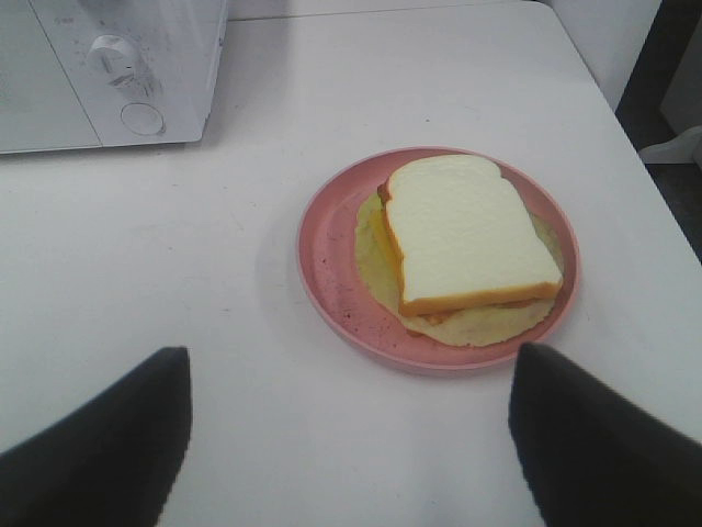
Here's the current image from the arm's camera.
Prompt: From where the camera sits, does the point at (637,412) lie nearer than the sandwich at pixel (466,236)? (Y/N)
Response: Y.

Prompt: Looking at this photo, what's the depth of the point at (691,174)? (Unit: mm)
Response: 1418 millimeters.

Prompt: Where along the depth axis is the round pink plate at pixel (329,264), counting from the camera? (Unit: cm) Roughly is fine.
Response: 43 centimeters.

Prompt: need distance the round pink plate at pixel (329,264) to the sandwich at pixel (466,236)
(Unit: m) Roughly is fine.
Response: 0.11 meters.

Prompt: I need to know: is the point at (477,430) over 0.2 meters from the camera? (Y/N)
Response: Y.

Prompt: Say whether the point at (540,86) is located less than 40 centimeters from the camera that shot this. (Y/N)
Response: N.

